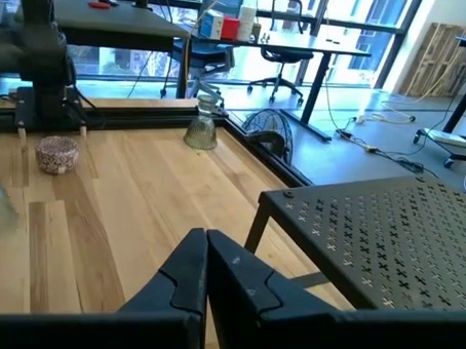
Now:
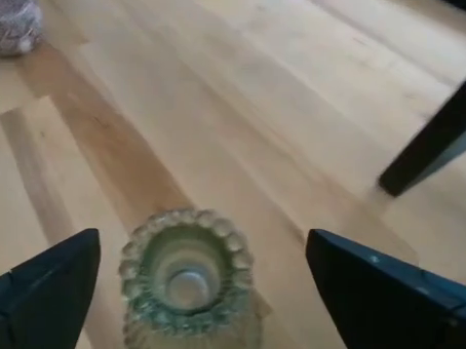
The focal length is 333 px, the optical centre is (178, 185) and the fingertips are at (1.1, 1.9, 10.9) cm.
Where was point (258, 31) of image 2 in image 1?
[200, 198]
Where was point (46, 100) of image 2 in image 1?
[61, 202]
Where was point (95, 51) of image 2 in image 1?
[101, 184]
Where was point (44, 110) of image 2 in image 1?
[57, 207]
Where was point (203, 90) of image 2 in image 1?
[154, 222]
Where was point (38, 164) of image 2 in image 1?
[42, 235]
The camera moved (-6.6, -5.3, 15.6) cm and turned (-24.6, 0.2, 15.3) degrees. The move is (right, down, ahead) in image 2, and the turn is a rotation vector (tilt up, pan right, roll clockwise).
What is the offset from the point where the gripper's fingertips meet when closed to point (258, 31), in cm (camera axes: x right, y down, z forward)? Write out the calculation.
Same point in image 1: (200, 198)
Lens distortion: small
With the camera's turn undone = (200, 198) rotated by (24.6, -0.2, -15.3) degrees = (183, 43)
Disparity in x = 183 - 258 = -75 px
Pixels from centre = 183 - 178 = 5 px
Depth = (focal length × move right - pixels from centre × move ahead) / disparity = (333 × (-6.6) - 5 × 15.6) / (-75) = (-2197.8 - 78) / (-75) = -2275.8 / (-75) = 30.3 cm
Right of the camera ≈ 7.4 cm
Down from the camera ≈ -14.2 cm
Offset = (right, down, depth) - fingertips = (7.4, -14.2, 30.3) - (1.1, 1.9, 10.9) = (6.3, -16.1, 19.4) cm
Would closing now pinch that exact spot? no
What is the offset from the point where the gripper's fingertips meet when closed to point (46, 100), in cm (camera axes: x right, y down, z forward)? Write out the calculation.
Same point in image 1: (61, 202)
Lens distortion: small, but the point shifts too little to triangulate reliably
Depth by eye ≈ 27.1 cm
Right of the camera = (x - centre x) × depth / focal length = (46 - 178) × 27.1 / 333 = -10.7 cm
Down from the camera = (y - centre y) × depth / focal length = (100 - 185) × 27.1 / 333 = -6.9 cm
Offset = (right, down, depth) - fingertips = (-10.7, -6.9, 27.1) - (1.1, 1.9, 10.9) = (-11.8, -8.8, 16.2) cm
Would closing now pinch that exact spot? no
